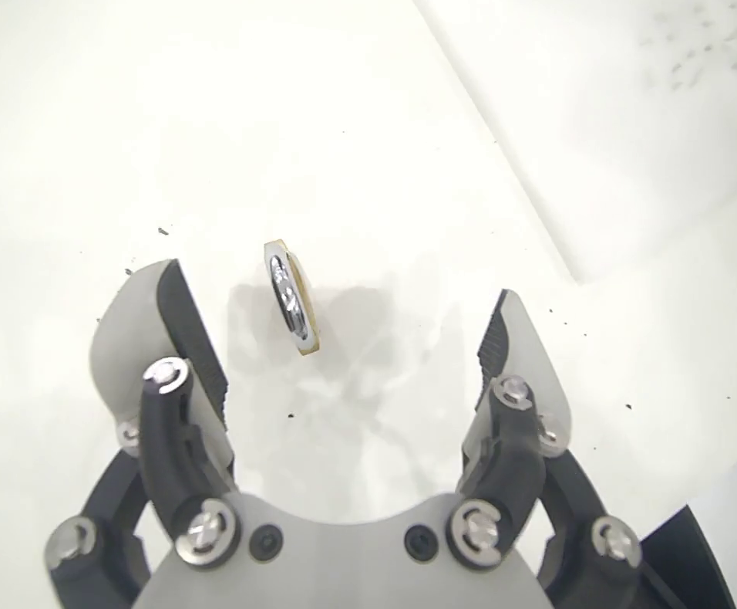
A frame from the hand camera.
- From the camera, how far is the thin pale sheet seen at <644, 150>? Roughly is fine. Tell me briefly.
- Looks like 19 cm.
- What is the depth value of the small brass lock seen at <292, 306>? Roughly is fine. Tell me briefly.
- Looks like 11 cm.
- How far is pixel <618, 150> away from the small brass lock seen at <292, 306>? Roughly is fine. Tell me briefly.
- My estimate is 19 cm.
